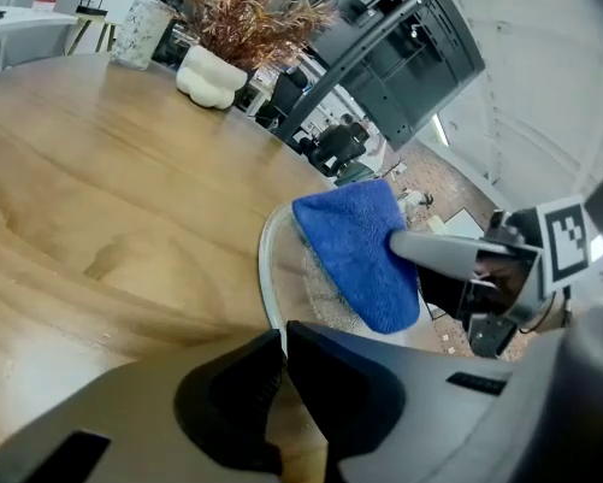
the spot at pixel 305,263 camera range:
0.17 m
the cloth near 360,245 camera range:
0.17 m
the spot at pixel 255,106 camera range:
1.70 m
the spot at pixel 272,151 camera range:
0.32 m
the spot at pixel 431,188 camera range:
3.50 m
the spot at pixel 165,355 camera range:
0.06 m
